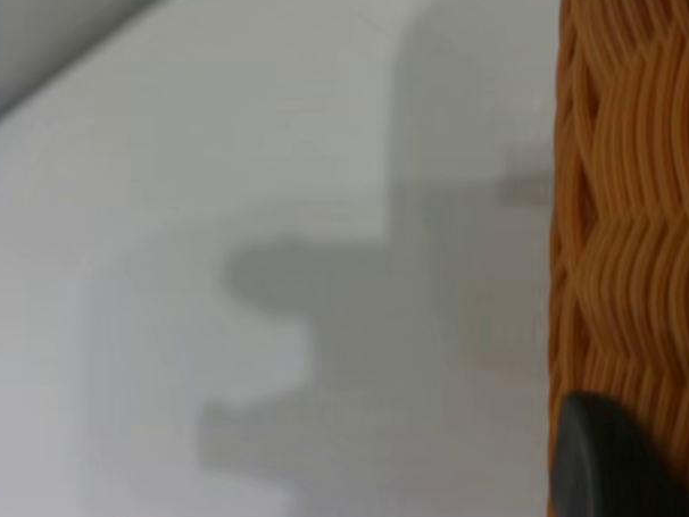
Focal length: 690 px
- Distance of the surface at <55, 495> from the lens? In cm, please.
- It's 28.4 cm away.
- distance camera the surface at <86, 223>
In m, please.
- Its depth is about 0.294 m.
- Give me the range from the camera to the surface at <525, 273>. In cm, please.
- About 28.6 cm from the camera.
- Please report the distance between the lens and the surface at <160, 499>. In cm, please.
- Looks like 28.3 cm.
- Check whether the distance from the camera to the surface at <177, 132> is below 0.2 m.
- no
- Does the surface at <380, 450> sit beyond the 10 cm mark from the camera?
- yes
